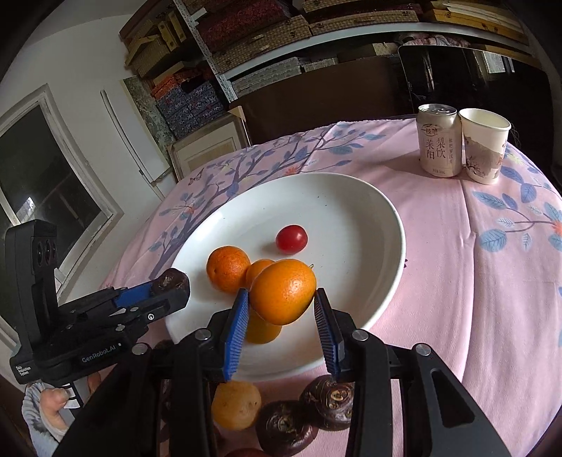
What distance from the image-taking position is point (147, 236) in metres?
0.425

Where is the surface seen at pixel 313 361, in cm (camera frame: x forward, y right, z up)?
(11.2, 1.8, -7.2)

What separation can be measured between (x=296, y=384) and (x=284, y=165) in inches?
14.44

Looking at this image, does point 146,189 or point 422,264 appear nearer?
point 422,264

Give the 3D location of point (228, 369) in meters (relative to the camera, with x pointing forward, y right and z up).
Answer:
(0.066, -0.019, -0.047)

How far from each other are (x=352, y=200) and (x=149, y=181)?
145.8 centimetres

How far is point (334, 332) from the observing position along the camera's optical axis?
0.259ft

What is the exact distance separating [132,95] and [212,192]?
1.369 m

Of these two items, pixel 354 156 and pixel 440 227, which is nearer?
pixel 440 227

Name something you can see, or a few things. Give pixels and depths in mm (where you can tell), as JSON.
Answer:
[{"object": "drink can", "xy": [439, 141], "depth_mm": 189}, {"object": "paper cup", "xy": [483, 146]}, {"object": "yellowish fruit", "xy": [236, 404], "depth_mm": 109}]

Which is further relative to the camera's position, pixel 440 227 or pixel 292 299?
pixel 440 227

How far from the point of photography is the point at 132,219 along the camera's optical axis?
3.732 feet

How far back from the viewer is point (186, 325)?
185 mm

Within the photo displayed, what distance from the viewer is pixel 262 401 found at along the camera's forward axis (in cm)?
13.4

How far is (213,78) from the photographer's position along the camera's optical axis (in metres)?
0.984

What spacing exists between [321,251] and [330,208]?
0.212 feet

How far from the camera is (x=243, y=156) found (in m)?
0.515

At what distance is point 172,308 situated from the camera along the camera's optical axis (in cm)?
15.3
